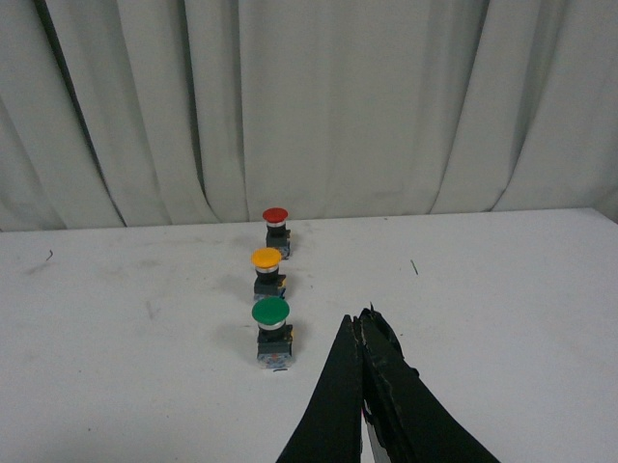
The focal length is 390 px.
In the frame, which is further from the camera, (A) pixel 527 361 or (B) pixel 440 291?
(B) pixel 440 291

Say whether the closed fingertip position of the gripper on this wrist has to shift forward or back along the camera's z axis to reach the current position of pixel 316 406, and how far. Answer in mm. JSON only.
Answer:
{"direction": "back", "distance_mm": 32}

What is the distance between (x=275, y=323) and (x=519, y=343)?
0.285 metres

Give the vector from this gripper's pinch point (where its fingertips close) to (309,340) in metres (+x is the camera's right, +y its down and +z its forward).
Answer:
(-0.008, 0.100, 0.353)

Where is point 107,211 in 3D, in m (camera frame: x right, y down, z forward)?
(-0.363, -0.044, 0.687)

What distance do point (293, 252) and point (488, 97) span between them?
1.236 feet

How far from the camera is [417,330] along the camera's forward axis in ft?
1.522

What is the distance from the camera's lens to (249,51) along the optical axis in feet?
1.726

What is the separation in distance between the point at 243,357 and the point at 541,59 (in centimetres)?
57.9

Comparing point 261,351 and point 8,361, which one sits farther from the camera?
point 8,361

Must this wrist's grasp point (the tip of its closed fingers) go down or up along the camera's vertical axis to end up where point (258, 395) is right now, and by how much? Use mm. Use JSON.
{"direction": "down", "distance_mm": 140}

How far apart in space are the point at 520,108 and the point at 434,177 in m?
0.165

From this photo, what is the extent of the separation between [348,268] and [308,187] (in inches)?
6.73

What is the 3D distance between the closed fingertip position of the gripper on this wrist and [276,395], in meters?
0.322

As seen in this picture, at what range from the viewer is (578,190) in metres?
0.686

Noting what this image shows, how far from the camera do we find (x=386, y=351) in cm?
8.2

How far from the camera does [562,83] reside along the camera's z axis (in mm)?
554

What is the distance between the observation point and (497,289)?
0.525 metres

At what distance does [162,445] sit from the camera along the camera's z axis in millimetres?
349

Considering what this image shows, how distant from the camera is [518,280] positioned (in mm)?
542

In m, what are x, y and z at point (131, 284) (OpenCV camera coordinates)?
(-0.261, 0.070, 0.561)

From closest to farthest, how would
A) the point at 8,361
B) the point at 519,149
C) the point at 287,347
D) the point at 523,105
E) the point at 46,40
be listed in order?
the point at 287,347
the point at 8,361
the point at 46,40
the point at 523,105
the point at 519,149

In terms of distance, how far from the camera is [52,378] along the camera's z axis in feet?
1.369

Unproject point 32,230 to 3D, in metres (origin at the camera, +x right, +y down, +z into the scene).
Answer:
(-0.519, -0.012, 0.713)

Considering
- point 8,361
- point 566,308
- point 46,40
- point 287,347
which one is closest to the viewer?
point 287,347

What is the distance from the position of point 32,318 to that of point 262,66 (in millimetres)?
462

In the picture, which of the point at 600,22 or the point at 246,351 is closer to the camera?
the point at 246,351
